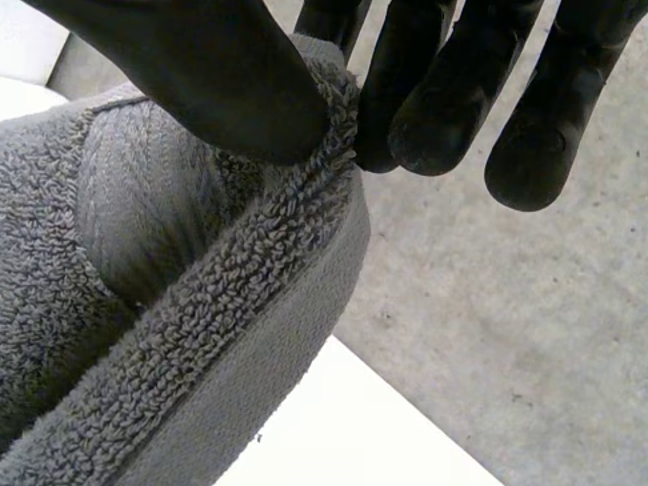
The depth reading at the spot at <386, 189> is 74.6 centimetres.
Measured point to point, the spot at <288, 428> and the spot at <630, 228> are 46.4 centimetres apart.
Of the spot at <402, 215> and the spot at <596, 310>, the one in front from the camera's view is the spot at <596, 310>.
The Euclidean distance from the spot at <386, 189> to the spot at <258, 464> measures 39.5 centimetres.
